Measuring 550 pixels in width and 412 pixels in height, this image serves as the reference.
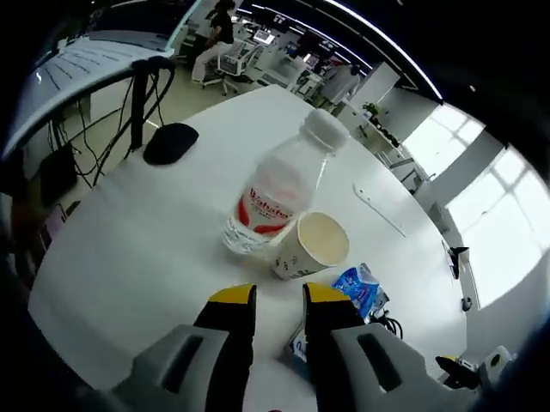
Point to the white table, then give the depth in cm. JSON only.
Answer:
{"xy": [129, 249], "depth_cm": 14.3}

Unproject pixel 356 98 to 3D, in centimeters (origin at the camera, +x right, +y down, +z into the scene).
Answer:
(229.3, -324.9, 446.5)

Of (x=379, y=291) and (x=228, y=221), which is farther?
(x=379, y=291)

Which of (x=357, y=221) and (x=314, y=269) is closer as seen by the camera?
(x=314, y=269)

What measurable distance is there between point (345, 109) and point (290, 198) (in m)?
3.19

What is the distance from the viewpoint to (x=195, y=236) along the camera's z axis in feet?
0.65

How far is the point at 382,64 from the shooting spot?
3.53 metres

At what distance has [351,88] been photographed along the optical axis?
2.15m

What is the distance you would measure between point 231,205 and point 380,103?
6.59m

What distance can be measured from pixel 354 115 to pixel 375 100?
2.89 metres

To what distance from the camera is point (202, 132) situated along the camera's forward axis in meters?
0.31

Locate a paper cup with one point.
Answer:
(309, 245)

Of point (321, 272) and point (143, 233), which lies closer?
point (143, 233)

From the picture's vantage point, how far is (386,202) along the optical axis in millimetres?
601

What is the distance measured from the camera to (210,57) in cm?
166.3

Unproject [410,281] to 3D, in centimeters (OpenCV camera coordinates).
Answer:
(37.5, 22.2, 39.1)

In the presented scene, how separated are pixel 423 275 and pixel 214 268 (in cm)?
67.4

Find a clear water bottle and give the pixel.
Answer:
(275, 197)

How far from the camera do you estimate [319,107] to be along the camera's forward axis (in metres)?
2.51

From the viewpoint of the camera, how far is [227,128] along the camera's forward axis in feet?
1.17
